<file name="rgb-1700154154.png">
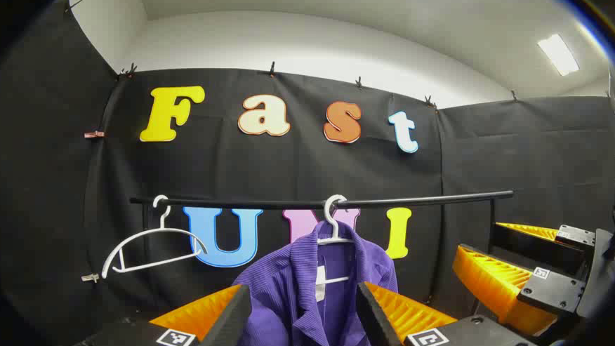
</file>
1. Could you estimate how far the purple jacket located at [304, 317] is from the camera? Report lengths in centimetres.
29.9 cm
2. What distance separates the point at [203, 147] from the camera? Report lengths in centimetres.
89.8 cm
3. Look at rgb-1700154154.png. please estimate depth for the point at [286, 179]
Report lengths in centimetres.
94.9 cm
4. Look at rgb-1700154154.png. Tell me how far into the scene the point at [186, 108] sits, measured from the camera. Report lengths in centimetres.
91.8 cm
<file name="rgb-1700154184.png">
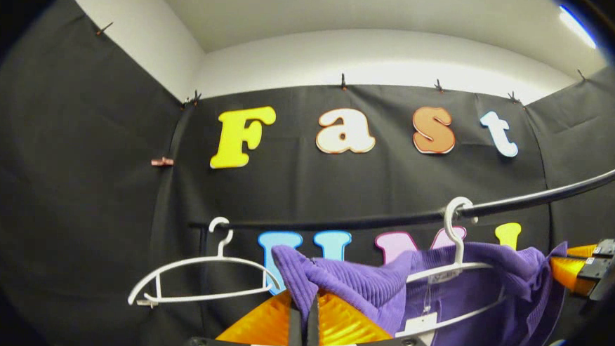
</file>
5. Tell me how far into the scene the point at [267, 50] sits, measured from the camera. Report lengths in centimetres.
163.3 cm
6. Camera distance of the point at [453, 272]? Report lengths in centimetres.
19.6 cm
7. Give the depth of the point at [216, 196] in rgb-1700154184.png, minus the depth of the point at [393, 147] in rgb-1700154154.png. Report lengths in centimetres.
-19.1 cm
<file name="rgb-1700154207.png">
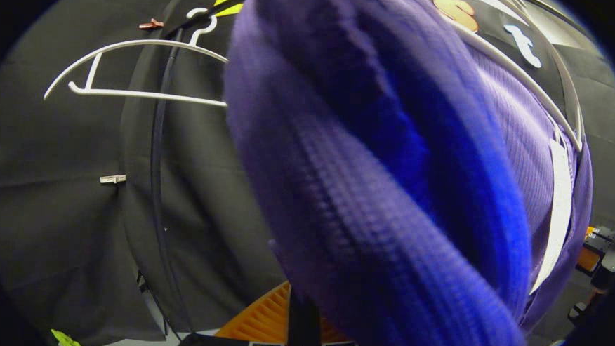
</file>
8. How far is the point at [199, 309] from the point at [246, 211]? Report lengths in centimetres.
62.1 cm
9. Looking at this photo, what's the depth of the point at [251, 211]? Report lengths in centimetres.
58.6 cm
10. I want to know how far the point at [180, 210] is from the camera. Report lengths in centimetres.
59.3 cm
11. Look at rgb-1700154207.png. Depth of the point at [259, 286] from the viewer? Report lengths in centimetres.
65.7 cm
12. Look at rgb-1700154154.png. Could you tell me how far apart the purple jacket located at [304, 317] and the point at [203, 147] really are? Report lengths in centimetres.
85.0 cm
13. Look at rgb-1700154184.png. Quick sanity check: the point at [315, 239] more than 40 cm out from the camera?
yes
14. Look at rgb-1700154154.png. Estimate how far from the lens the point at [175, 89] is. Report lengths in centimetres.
92.9 cm
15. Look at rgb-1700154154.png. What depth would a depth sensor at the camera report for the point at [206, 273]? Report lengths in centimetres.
71.7 cm
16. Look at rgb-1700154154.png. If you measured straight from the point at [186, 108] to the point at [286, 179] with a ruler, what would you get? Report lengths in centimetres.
62.0 cm
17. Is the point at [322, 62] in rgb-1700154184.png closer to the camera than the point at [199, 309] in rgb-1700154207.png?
no
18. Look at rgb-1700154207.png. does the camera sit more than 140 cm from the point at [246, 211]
no
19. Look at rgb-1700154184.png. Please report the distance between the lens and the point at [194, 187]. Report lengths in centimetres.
89.2 cm
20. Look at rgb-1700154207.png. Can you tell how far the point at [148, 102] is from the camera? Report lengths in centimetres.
54.3 cm
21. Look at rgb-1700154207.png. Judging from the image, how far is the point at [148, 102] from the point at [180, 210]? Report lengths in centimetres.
40.3 cm
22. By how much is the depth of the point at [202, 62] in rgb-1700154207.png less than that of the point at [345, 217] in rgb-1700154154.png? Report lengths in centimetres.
32.9 cm
